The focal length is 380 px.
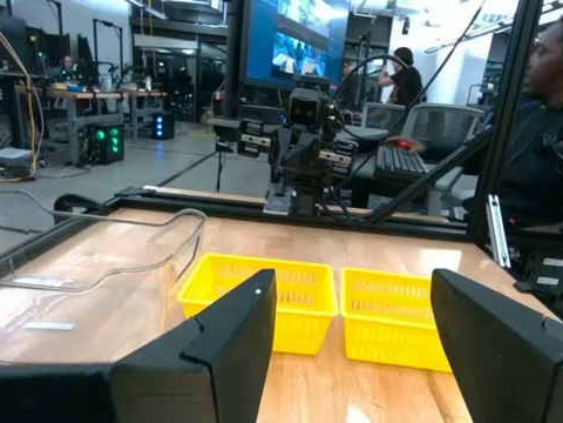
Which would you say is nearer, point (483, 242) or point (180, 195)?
point (483, 242)

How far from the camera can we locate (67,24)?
4.711 m

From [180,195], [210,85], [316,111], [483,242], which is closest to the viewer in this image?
[316,111]

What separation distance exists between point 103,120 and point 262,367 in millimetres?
5188

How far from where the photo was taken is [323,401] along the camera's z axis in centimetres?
32.8

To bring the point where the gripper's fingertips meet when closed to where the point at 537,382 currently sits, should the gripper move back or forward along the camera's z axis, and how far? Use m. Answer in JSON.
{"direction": "back", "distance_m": 0.049}

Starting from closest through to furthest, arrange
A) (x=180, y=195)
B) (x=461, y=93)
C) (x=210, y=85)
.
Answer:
(x=180, y=195) < (x=461, y=93) < (x=210, y=85)

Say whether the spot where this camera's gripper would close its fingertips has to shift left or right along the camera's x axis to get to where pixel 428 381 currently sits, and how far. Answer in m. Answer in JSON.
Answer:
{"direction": "right", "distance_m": 0.123}

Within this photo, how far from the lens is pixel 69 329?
40.2 cm

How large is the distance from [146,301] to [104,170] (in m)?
4.313

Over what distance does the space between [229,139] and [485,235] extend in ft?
2.674

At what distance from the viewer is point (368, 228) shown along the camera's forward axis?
2.515ft

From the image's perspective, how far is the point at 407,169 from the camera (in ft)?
3.212

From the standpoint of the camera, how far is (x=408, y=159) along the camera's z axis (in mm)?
1098

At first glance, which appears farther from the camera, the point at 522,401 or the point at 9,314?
the point at 9,314

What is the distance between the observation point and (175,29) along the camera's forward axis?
517.7cm

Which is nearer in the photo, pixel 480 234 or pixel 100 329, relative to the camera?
pixel 100 329

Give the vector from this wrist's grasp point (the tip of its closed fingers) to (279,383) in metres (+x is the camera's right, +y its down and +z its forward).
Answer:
(-0.022, 0.137, 0.238)

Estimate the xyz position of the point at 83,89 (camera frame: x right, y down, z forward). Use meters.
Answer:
(-2.196, -1.357, 4.456)

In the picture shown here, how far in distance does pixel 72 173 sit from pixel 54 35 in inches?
66.05

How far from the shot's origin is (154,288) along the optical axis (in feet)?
1.615

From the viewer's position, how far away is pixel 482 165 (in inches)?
28.66

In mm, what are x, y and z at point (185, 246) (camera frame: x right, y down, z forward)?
(-149, 55, 617)

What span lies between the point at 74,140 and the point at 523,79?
15.800 feet

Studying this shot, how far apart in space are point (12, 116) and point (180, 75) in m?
1.994

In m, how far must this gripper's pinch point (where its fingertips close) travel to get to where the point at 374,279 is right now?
0.358

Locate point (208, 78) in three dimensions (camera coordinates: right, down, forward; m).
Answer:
(-0.990, -1.822, 5.321)
